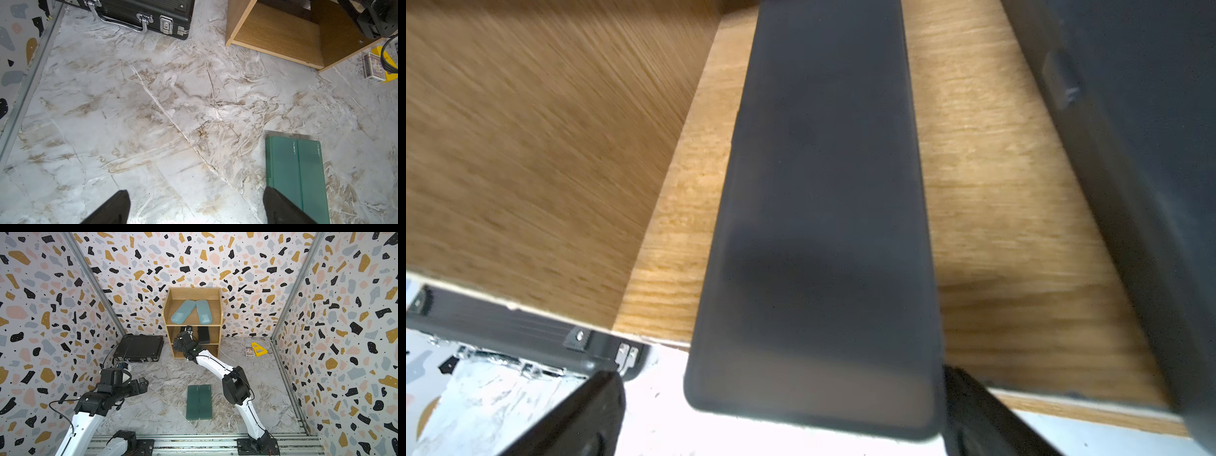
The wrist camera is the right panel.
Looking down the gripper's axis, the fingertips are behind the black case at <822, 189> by 45mm.
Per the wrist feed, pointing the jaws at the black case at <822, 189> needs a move up.
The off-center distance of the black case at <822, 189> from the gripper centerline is 13mm to the right.
